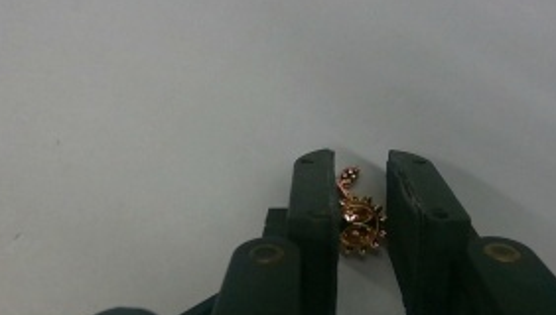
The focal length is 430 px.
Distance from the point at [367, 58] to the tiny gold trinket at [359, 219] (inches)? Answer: About 1.9 inches
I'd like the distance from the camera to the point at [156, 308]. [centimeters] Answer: About 11.3 centimeters
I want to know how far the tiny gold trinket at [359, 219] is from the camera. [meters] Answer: About 0.091 meters
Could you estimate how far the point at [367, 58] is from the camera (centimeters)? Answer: About 11.4 centimeters
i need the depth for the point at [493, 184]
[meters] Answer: About 0.106 meters
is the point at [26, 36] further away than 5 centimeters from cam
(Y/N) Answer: Y
